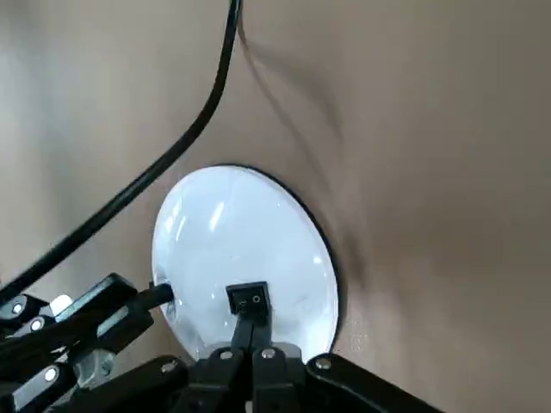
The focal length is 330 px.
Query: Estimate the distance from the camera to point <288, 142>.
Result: 170 mm
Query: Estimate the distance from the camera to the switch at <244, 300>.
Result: 170 mm
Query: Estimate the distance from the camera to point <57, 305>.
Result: 177 mm
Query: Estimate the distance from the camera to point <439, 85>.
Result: 128 mm
